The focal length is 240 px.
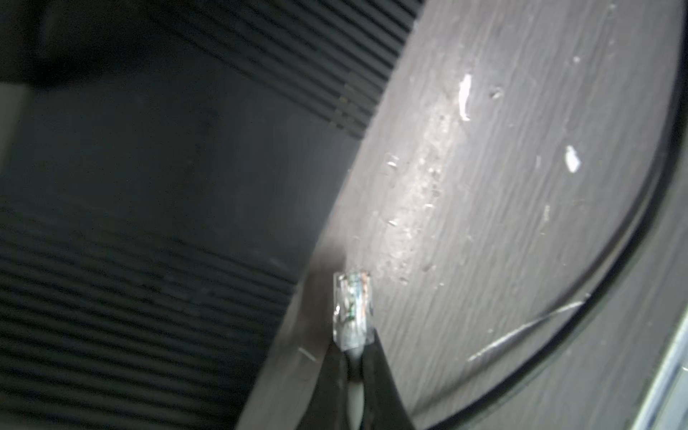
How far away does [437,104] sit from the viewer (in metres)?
0.09

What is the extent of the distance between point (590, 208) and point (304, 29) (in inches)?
5.66

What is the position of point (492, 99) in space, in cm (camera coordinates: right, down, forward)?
(5.6, -4.0, 9.6)

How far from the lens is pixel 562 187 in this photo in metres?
0.11

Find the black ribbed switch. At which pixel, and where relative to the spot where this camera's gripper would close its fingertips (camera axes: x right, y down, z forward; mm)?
(148, 185), offset (-45, -55, -40)

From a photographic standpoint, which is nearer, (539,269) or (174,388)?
(174,388)

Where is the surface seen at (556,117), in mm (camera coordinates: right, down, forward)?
(88, -36, 104)

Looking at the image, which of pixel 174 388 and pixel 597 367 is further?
pixel 597 367

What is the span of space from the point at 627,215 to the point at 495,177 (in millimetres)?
81

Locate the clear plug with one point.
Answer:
[353, 309]

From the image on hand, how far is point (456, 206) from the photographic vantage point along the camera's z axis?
0.328ft

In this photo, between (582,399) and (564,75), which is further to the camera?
(582,399)

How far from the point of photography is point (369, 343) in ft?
0.26

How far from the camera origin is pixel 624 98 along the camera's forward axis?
0.11 meters

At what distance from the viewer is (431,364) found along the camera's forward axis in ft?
0.36

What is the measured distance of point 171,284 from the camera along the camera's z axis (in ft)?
0.19

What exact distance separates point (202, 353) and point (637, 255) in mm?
198

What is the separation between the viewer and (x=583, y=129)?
107 millimetres

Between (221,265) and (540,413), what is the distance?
176mm
